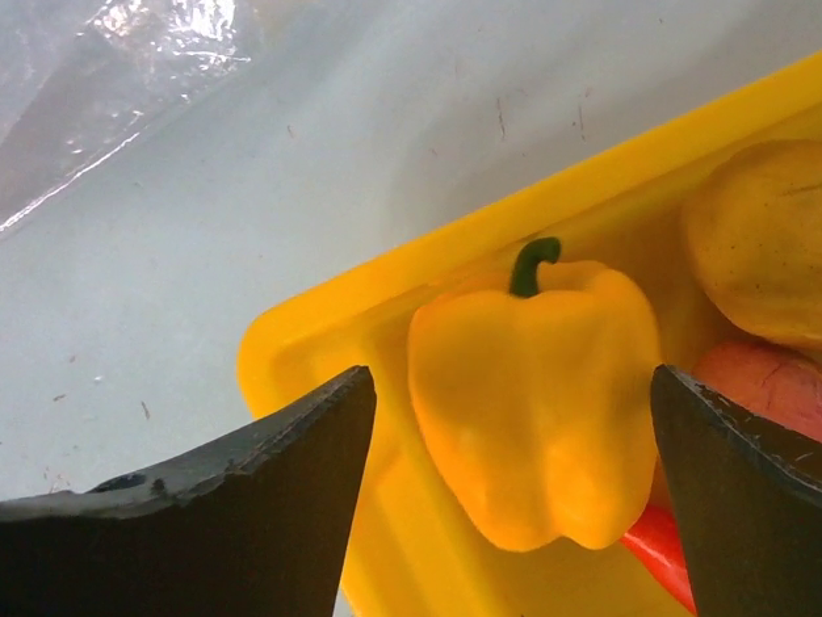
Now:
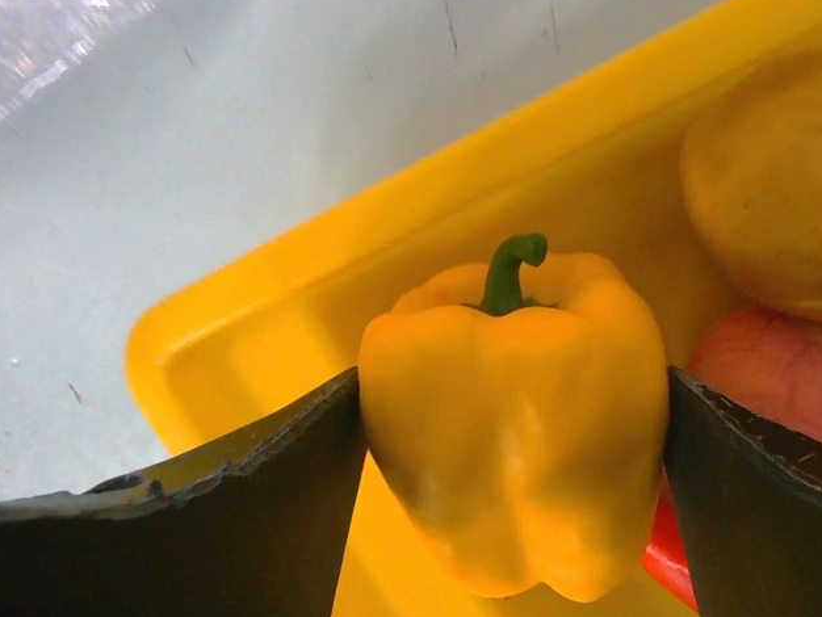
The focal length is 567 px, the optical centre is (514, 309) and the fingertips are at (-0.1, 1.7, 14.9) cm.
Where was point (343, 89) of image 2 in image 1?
[412, 159]
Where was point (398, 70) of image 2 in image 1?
[457, 146]
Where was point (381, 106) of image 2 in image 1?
[442, 173]
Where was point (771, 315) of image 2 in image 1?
[753, 345]
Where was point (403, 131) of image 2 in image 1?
[459, 193]
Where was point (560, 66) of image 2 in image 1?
[584, 149]
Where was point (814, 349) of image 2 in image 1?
[788, 367]
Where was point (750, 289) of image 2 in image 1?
[736, 318]
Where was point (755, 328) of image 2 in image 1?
[740, 352]
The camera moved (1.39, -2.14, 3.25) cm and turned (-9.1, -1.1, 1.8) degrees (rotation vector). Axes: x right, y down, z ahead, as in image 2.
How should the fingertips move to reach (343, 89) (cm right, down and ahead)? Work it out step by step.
Same point in image 1: (412, 159)
Lens distortion: small
With the camera's turn undone = (412, 159) rotated by (9.1, 1.1, -1.8) degrees = (411, 62)
Parallax in x = 411 − 343 = 68 px
Pixels from centre = 411 − 514 = -103 px
Depth = (focal length × move right − pixels from centre × move ahead) / parallax = (567 × 1.39 − (-103) × 3.25) / 68 = (788.13 − (-334.75)) / 68 = 1122.88 / 68 = 16.5 cm
Right of the camera = (x − centre x) × depth / focal length = (343 − 514) × 16.5 / 567 = -5.0 cm
Down from the camera = (y − centre y) × depth / focal length = (89 − 309) × 16.5 / 567 = -6.4 cm
Offset = (right, down, depth) − fingertips = (-5.0, -6.4, 16.5) − (-0.1, 1.7, 14.9) = (-4.9, -8.1, 1.6) cm
Between the fingers? no
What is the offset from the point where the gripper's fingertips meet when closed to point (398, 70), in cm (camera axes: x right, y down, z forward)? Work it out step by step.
Same point in image 1: (457, 146)
Lens distortion: small
With the camera's turn undone = (457, 146) rotated by (9.1, 1.1, -1.8) degrees = (458, 45)
Parallax in x = 458 − 398 = 60 px
Pixels from centre = 458 − 514 = -56 px
Depth = (focal length × move right − pixels from centre × move ahead) / parallax = (567 × 1.39 − (-56) × 3.25) / 60 = (788.13 − (-182)) / 60 = 970.13 / 60 = 16.2 cm
Right of the camera = (x − centre x) × depth / focal length = (398 − 514) × 16.2 / 567 = -3.3 cm
Down from the camera = (y − centre y) × depth / focal length = (70 − 309) × 16.2 / 567 = -6.8 cm
Offset = (right, down, depth) − fingertips = (-3.3, -6.8, 16.2) − (-0.1, 1.7, 14.9) = (-3.2, -8.5, 1.3) cm
Between the fingers? no
